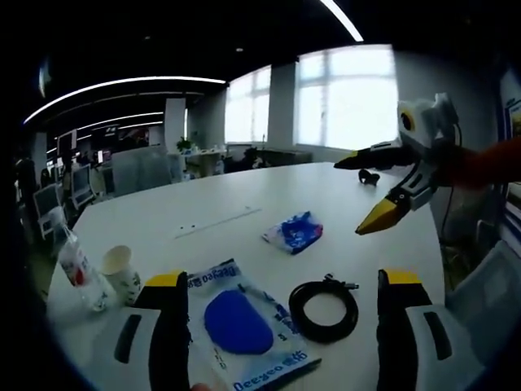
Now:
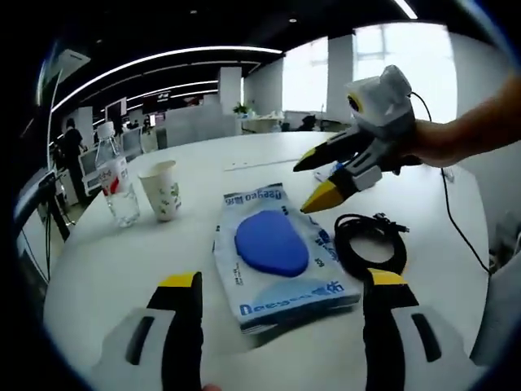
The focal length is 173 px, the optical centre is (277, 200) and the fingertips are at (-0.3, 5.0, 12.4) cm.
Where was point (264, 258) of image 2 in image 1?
[236, 342]
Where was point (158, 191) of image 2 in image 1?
[122, 284]
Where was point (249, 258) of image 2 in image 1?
[223, 344]
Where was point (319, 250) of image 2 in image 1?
[279, 325]
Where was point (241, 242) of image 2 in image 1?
[212, 329]
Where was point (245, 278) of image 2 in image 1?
[227, 362]
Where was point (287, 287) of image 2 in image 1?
[262, 362]
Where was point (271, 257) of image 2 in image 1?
[241, 340]
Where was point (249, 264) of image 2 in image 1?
[225, 349]
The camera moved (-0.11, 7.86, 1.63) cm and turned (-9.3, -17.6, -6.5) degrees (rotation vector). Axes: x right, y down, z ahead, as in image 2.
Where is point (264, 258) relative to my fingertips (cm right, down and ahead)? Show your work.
In image 1: (236, 342)
Lens distortion: too large to triangulate
Depth ≈ 16.7 cm
Right of the camera ≈ -1.3 cm
Down from the camera ≈ 5.8 cm
Offset = (right, down, depth) - fingertips = (-1.3, 5.8, 16.7) - (-0.3, 5.0, 12.4) = (-1.0, 0.8, 4.3) cm
Is that point where the fingertips would close? no
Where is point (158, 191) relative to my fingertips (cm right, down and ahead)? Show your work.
In image 1: (122, 284)
Lens distortion: too large to triangulate
Depth ≈ 20.4 cm
Right of the camera ≈ -17.1 cm
Down from the camera ≈ -1.4 cm
Offset = (right, down, depth) - fingertips = (-17.1, -1.4, 20.4) - (-0.3, 5.0, 12.4) = (-16.8, -6.4, 8.0) cm
Is that point where the fingertips would close? no
